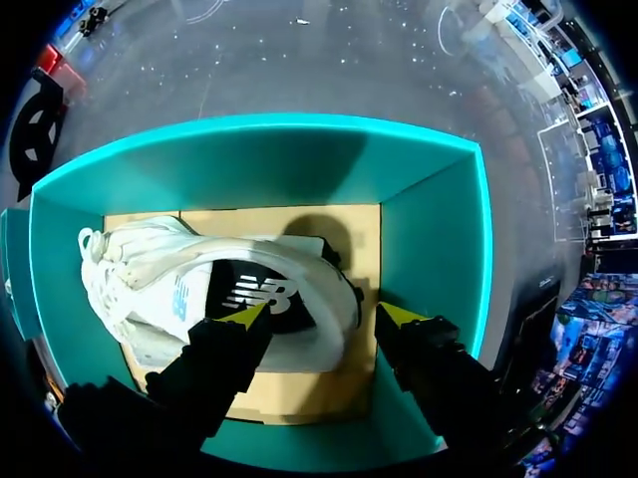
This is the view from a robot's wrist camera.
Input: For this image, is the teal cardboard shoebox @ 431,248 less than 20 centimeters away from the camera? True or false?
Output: true
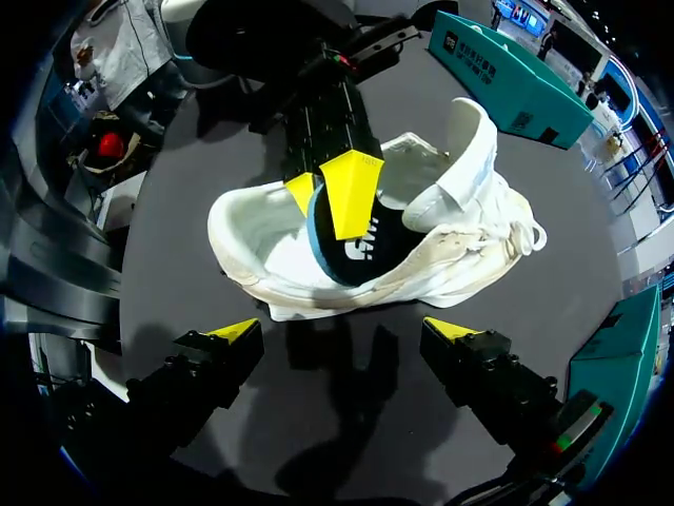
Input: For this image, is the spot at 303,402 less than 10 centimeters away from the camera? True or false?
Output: false
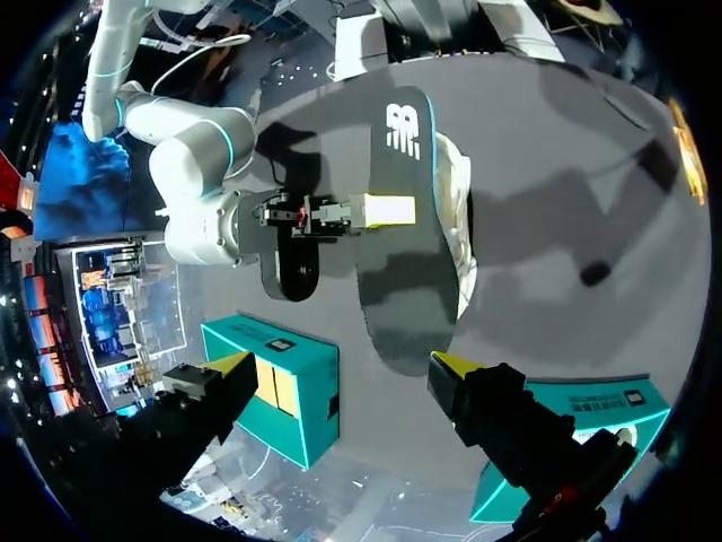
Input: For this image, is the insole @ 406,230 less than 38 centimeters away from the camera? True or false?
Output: true
